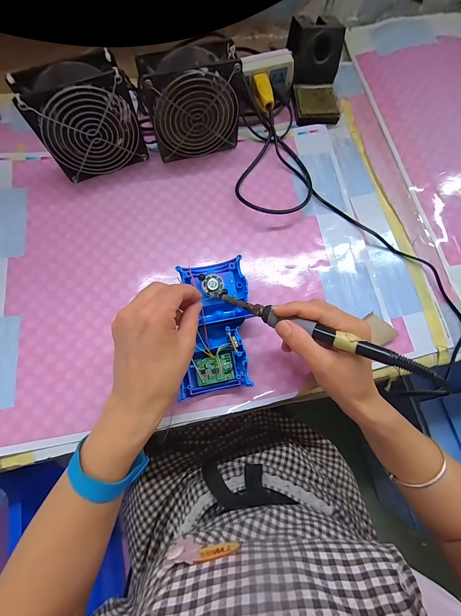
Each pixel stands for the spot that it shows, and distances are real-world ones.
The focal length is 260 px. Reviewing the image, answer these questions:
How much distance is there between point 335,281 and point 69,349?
354mm

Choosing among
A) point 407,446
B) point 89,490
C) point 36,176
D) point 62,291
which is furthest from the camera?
point 36,176

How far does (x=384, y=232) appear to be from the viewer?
382mm

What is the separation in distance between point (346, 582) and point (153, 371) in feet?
0.656

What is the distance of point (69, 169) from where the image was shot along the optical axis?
1.208ft

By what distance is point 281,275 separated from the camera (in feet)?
1.174

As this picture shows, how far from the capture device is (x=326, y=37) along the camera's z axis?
39.0 cm

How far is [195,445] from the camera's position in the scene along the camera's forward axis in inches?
17.20

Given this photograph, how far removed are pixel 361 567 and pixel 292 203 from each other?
39.8 centimetres

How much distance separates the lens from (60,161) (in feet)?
1.141

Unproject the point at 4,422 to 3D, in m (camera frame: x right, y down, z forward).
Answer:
(-0.254, 0.129, 0.295)

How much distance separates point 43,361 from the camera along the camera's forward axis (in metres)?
0.315

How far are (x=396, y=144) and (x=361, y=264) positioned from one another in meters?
0.233

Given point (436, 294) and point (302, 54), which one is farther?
point (302, 54)

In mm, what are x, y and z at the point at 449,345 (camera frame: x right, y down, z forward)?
(289, 50, 346)

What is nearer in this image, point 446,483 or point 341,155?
point 446,483

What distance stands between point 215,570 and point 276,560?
4.5 centimetres

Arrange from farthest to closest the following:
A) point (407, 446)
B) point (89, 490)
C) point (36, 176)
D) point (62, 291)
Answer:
1. point (36, 176)
2. point (62, 291)
3. point (407, 446)
4. point (89, 490)

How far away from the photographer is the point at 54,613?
0.196 meters

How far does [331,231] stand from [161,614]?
41.9cm

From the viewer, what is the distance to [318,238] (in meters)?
0.377

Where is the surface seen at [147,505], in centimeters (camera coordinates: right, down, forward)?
(-12.4, 29.5, 39.2)

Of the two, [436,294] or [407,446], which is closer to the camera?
[407,446]
